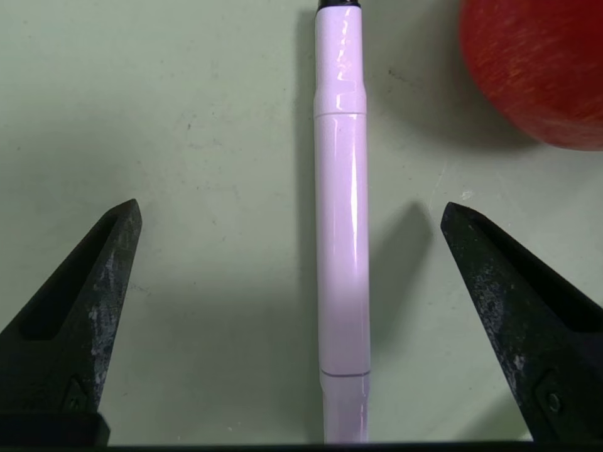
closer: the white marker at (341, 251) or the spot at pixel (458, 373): the white marker at (341, 251)
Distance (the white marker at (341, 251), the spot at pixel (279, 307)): 31 mm
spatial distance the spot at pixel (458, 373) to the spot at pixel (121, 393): 117 mm
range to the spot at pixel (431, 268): 141 mm
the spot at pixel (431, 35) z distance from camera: 135 mm
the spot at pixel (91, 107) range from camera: 127 mm
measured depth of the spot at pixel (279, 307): 137 mm
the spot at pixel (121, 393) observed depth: 135 mm
